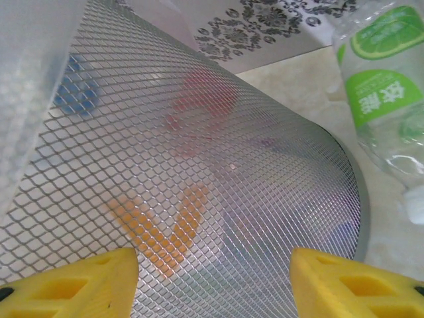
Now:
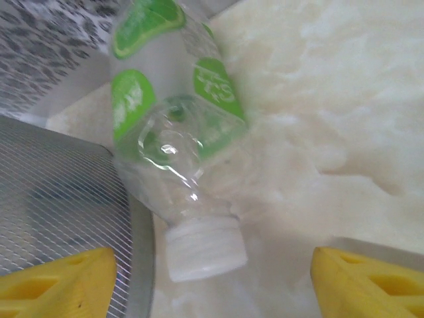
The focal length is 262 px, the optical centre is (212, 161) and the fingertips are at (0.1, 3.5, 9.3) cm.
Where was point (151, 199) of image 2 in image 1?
[397, 166]
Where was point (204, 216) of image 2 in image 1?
out of view
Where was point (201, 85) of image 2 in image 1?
out of view
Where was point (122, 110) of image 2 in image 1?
[377, 101]
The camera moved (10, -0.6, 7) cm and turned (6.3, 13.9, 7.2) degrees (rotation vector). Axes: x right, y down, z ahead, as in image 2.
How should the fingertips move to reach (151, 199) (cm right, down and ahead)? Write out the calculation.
Same point in image 1: (397, 166)
Lens distortion: small
Corrected for the turn = (397, 166) rotated by (-6.3, -13.9, -7.2) degrees = (316, 176)
Shift in x = 316 - 151 = 165 px
Pixels from centre = 316 - 212 = 104 px
Depth = (focal length × move right - pixels from centre × move ahead) / shift = (262 × 10 - 104 × 7) / 165 = (2620 - 728) / 165 = 1892 / 165 = 11.5 cm
Right of the camera = (x - centre x) × depth / focal length = (151 - 212) × 11.5 / 262 = -2.7 cm
Down from the camera = (y - centre y) × depth / focal length = (199 - 161) × 11.5 / 262 = 1.7 cm
Offset = (right, down, depth) - fingertips = (-2.7, 1.7, 11.5) - (0.1, 3.5, 9.3) = (-2.8, -1.8, 2.2) cm
Between the fingers? no
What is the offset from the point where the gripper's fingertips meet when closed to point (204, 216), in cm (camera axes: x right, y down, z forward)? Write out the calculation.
Same point in image 1: out of view, so can't triangulate
Depth ≈ 10.1 cm
Right of the camera = (x - centre x) × depth / focal length = (204 - 212) × 10.1 / 262 = -0.3 cm
Down from the camera = (y - centre y) × depth / focal length = (216 - 161) × 10.1 / 262 = 2.1 cm
Offset = (right, down, depth) - fingertips = (-0.3, 2.1, 10.1) - (0.1, 3.5, 9.3) = (-0.4, -1.4, 0.8) cm
Between the fingers? maybe
